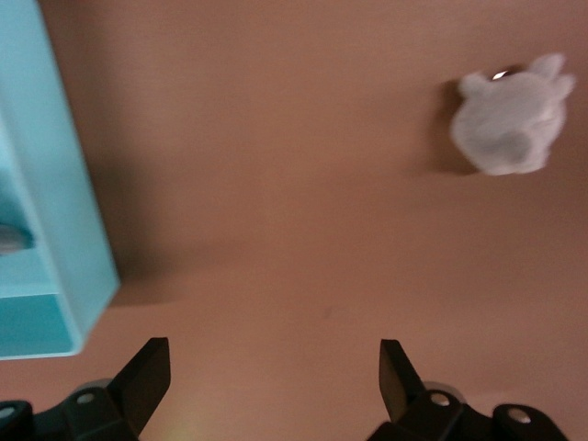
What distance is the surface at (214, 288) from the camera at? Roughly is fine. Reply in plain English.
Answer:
The distance from the camera to the surface at (214, 288) is 42 centimeters.
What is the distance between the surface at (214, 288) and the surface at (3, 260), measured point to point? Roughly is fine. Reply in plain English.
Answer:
A string stretched from the surface at (214, 288) to the surface at (3, 260) would measure 24 centimeters.
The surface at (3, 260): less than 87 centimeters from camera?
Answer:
yes
